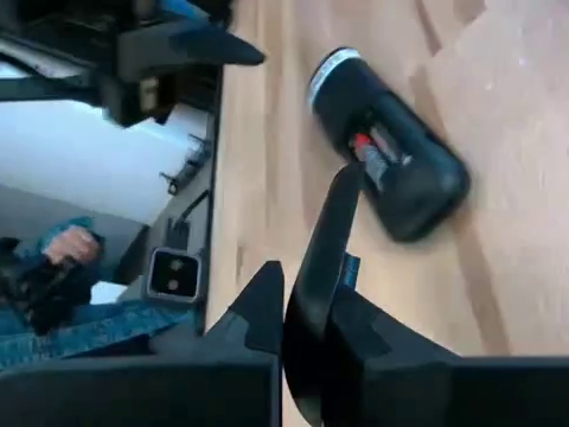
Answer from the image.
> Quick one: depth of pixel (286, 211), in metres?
Maybe 0.254 m.
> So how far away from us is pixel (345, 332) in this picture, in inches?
Looks like 2.6 in.
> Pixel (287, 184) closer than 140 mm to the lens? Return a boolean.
false
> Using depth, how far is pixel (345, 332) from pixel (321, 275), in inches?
Somewhere around 0.7 in.
